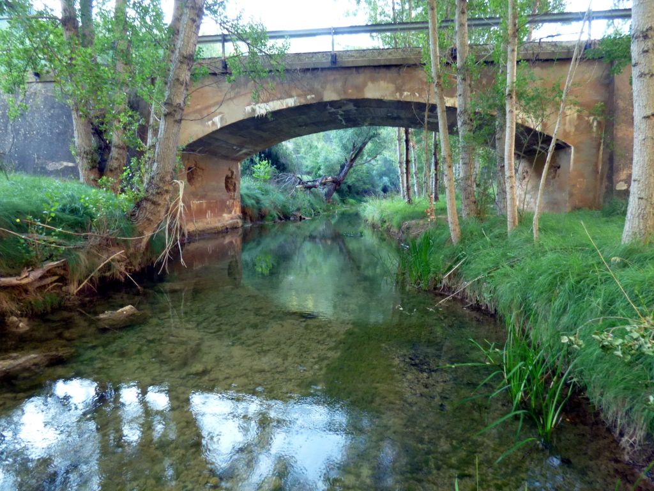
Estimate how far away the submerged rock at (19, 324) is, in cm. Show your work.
Opposite edges: (6, 322), (29, 327)
True span ~ 23.2 cm
Span in pixels = sqrt((29 - 6)**2 + (327 - 322)**2) = 24 px
Focal length ~ 380 px
Distance = focal length * true span / span in pixels = 380 * 23.2 / 24 = 367.3 cm
